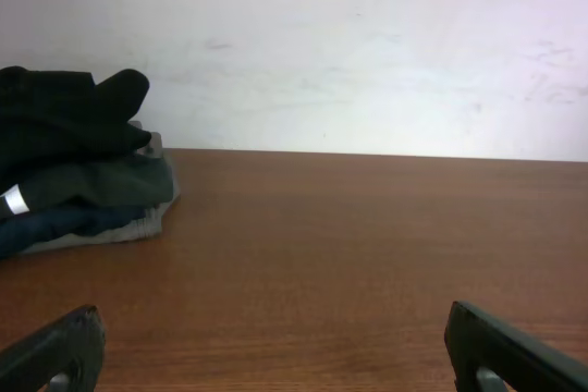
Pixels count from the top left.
* **end effector tip to the cloth at (x=127, y=180) distance (cm):** 30.4
* **claw tip to the dark fabric at (x=35, y=228) distance (cm):** 31.3
